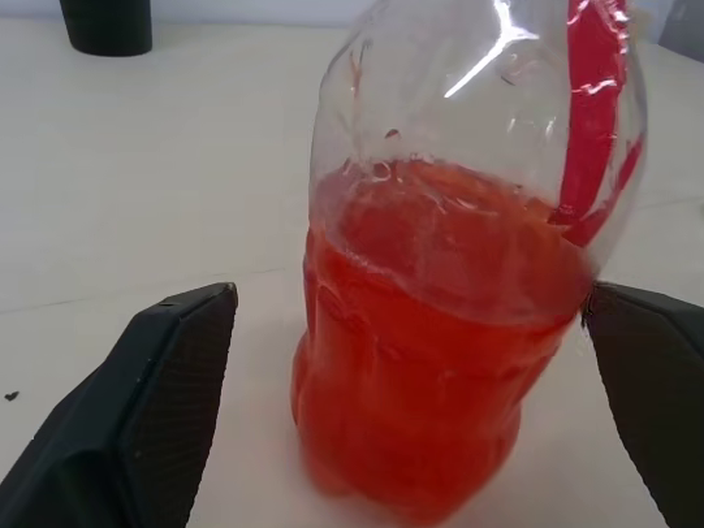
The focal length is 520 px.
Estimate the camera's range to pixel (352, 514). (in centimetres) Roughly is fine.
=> About 13 centimetres
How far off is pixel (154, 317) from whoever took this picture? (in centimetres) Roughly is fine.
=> About 8 centimetres
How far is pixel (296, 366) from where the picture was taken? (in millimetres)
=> About 140 millimetres
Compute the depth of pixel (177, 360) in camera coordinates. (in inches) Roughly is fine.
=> About 3 inches
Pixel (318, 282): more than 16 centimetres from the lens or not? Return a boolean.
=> False
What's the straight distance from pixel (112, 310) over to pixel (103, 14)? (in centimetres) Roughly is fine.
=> About 29 centimetres
